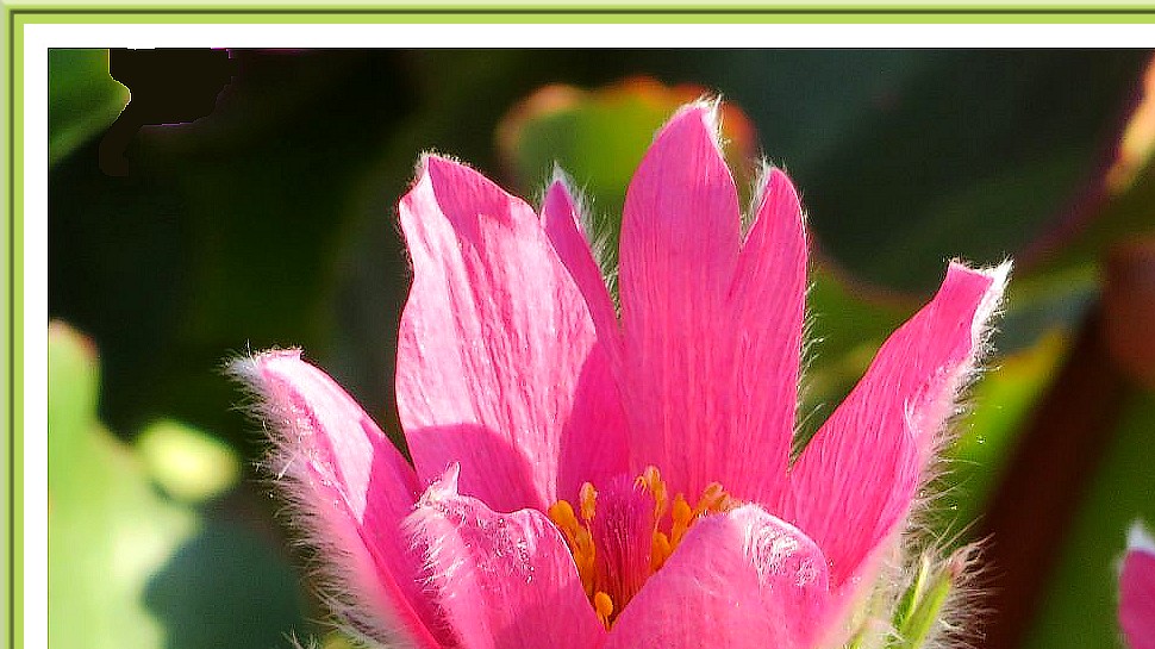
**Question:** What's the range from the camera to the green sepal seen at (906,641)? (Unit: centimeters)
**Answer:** That's 16.4 cm.

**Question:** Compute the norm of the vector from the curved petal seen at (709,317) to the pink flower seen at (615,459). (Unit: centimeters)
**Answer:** Around 1.5 cm, point to point.

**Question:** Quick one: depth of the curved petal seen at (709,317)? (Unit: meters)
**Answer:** Looks like 0.172 m.

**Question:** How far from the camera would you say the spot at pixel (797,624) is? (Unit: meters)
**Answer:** The depth is 0.158 m.

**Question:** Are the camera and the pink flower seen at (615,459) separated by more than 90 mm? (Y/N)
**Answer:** Y

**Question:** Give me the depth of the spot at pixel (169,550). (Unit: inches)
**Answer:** It's 8.9 in away.

